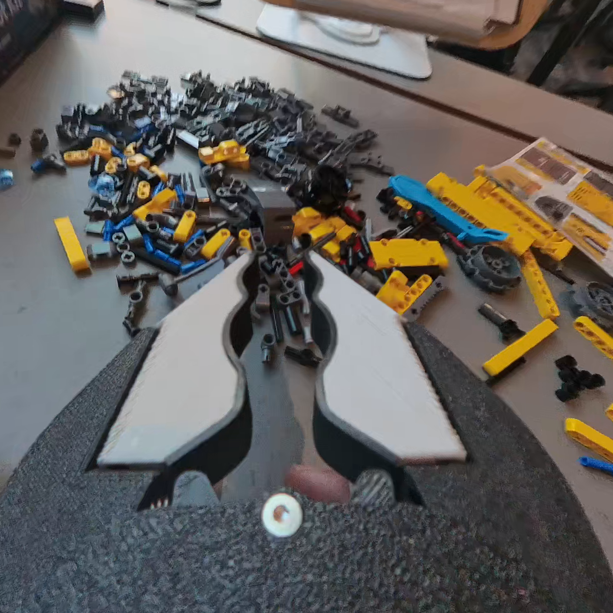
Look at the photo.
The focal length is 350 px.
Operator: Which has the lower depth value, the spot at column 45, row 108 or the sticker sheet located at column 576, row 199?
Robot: The spot at column 45, row 108 is the nearer one.
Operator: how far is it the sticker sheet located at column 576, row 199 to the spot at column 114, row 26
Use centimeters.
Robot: Roughly 49.7cm in a straight line.
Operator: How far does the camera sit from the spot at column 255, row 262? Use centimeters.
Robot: I'd say 13.0cm.
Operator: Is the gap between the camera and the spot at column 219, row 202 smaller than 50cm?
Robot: yes
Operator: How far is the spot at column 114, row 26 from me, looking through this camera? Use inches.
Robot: Estimated at 13.2in.
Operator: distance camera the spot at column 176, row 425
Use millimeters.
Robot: Somewhere near 68mm.
